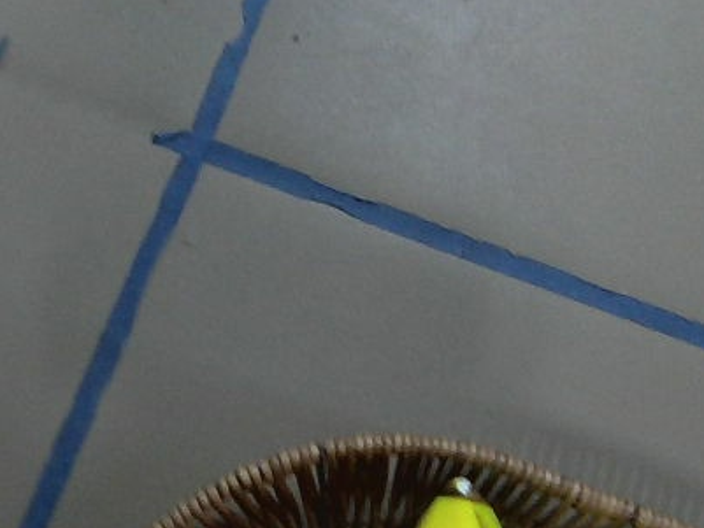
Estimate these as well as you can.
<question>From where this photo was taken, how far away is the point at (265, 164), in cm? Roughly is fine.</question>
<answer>about 32 centimeters</answer>
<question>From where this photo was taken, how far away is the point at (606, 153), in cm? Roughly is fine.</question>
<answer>about 34 centimeters</answer>
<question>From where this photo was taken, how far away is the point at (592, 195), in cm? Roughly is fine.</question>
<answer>about 34 centimeters</answer>
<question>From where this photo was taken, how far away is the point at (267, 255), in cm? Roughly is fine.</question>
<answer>about 31 centimeters</answer>
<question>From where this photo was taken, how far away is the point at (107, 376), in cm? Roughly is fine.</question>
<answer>about 30 centimeters</answer>
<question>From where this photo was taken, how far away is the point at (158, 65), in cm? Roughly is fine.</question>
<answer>about 32 centimeters</answer>
